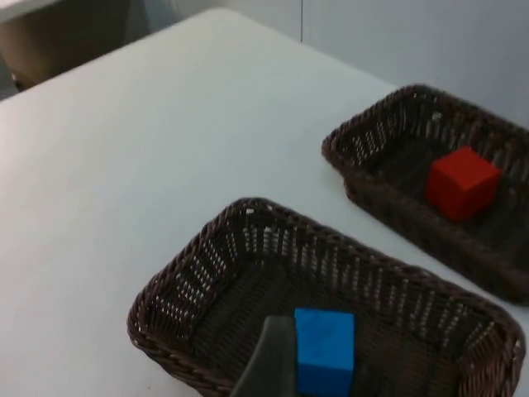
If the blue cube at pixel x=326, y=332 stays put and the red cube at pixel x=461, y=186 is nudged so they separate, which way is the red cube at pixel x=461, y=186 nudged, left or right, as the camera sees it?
right

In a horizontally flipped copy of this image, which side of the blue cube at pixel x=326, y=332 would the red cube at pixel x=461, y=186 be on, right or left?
left

